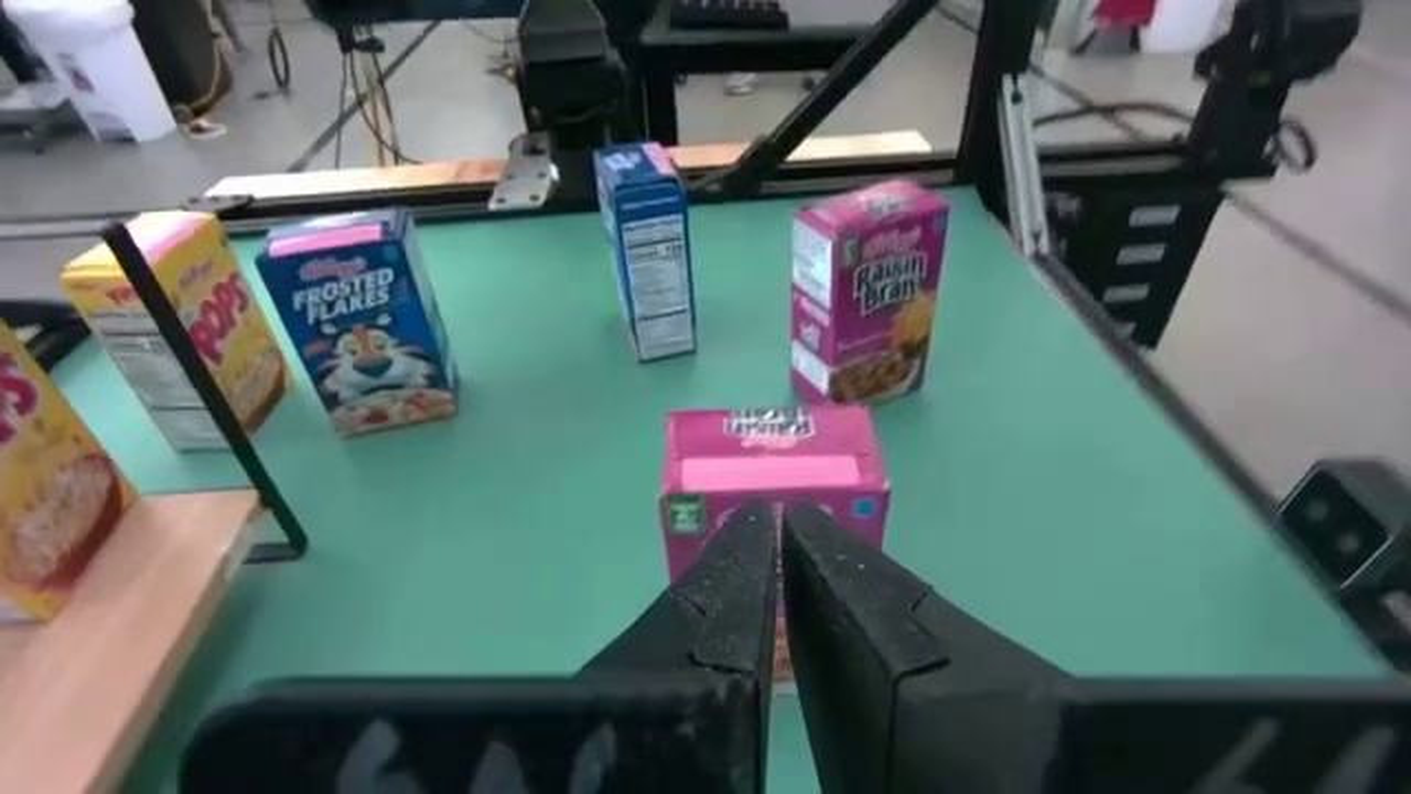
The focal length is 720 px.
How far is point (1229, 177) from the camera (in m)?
0.66
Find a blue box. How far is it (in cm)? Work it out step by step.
Pixel: (640, 184)
Edges: (633, 145), (668, 356)
Apparent size = √((668 - 633)² + (356 - 145)²) = 214 px
Actual size ≈ 13.3 cm
Distance from the camera = focal length · actual size / apparent size = 720 · 13.3 / 214 = 44.7 cm
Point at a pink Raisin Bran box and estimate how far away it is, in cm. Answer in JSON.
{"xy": [869, 234], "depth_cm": 36.1}
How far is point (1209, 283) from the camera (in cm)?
209.3
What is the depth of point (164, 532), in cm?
31.6
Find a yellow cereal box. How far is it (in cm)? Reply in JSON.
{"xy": [67, 492], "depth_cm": 29.5}
